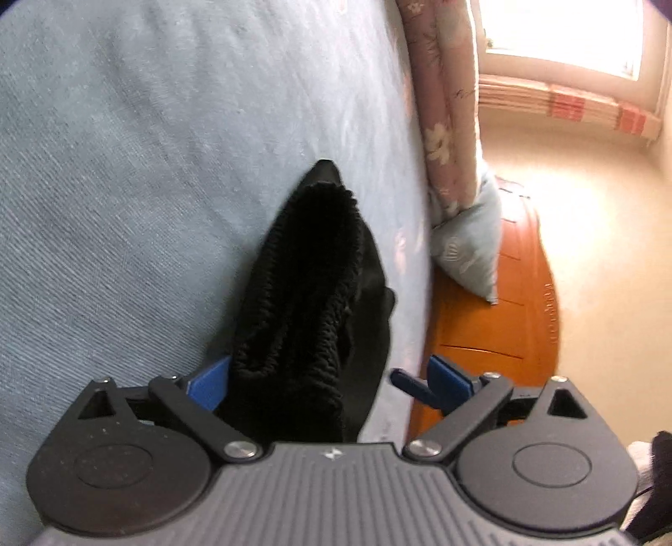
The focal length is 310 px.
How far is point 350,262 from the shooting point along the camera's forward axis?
0.151m

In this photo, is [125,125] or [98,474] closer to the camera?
[98,474]

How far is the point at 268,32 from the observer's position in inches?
5.69

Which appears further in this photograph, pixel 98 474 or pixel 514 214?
pixel 514 214

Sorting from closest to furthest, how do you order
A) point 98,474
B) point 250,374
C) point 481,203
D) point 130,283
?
1. point 98,474
2. point 130,283
3. point 250,374
4. point 481,203

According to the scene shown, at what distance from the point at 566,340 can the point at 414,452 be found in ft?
5.503

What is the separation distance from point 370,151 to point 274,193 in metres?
0.231

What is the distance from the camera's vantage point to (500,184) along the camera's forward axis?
5.589 feet

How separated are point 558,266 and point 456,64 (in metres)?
1.319

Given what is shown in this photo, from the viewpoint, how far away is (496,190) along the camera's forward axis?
129.5 centimetres

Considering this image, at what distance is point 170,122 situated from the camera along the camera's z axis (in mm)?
102

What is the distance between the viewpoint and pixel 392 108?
468mm

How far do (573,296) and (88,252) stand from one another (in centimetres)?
188.0

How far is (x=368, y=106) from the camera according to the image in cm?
34.6

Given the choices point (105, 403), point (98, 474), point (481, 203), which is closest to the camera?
point (98, 474)

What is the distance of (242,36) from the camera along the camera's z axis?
126 millimetres

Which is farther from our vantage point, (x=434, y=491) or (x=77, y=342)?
(x=77, y=342)

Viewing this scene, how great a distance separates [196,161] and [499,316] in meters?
1.389

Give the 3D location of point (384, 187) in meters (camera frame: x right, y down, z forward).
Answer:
(0.076, -0.140, 0.445)

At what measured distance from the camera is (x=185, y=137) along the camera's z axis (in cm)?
11.1

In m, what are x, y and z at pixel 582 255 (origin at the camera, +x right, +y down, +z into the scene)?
(1.495, -0.162, 1.430)

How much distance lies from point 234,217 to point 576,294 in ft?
6.004
